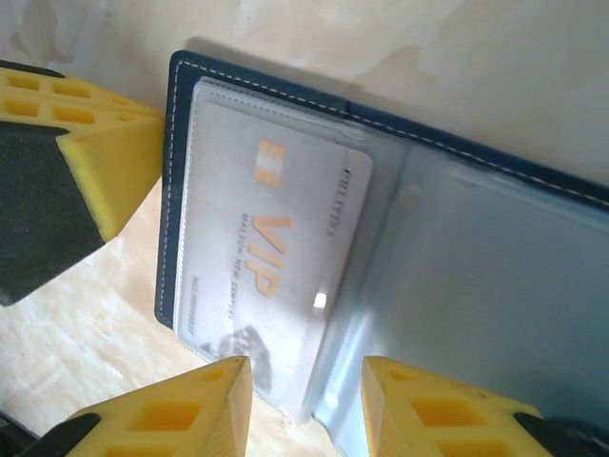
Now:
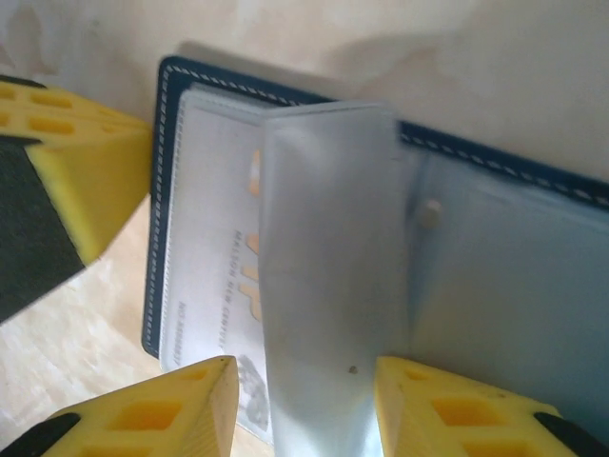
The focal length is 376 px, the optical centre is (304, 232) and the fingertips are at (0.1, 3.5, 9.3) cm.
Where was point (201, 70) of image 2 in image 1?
[209, 65]
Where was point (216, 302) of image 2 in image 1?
[225, 277]
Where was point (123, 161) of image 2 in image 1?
[137, 146]
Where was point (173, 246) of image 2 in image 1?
[187, 226]
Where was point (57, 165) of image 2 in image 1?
[82, 152]
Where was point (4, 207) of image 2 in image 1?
[36, 188]
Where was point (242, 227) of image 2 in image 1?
[248, 209]
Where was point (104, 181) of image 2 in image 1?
[120, 164]
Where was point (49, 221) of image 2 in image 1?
[74, 202]
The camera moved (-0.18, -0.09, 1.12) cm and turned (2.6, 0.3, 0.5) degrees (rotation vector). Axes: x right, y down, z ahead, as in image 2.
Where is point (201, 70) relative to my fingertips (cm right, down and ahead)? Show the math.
Same point in image 1: (209, 65)
Lens distortion: small, but the parallax is too slight for a reliable depth
Depth by eye ~ 9.5 cm
Right of the camera = (x - centre x) * depth / focal length = (201 - 304) * 9.5 / 376 = -2.6 cm
Down from the camera = (y - centre y) * depth / focal length = (70 - 232) * 9.5 / 376 = -4.1 cm
Offset = (right, down, depth) - fingertips = (-2.6, -4.1, 9.5) - (0.1, 3.5, 9.3) = (-2.7, -7.6, 0.2) cm
Would closing now pinch that exact spot? no
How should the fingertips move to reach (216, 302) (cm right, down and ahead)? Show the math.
Same point in image 1: (225, 277)
Lens distortion: small
Corrected for the turn = (225, 277) rotated by (-2.6, -0.3, -0.5) degrees = (223, 295)
Shift in x = 223 - 216 = 7 px, too small to triangulate
Depth by eye ~ 10.9 cm
Right of the camera = (x - centre x) * depth / focal length = (216 - 304) * 10.9 / 376 = -2.6 cm
Down from the camera = (y - centre y) * depth / focal length = (302 - 232) * 10.9 / 376 = 2.0 cm
Offset = (right, down, depth) - fingertips = (-2.6, 2.0, 10.9) - (0.1, 3.5, 9.3) = (-2.7, -1.5, 1.6) cm
Would closing now pinch that exact spot? no
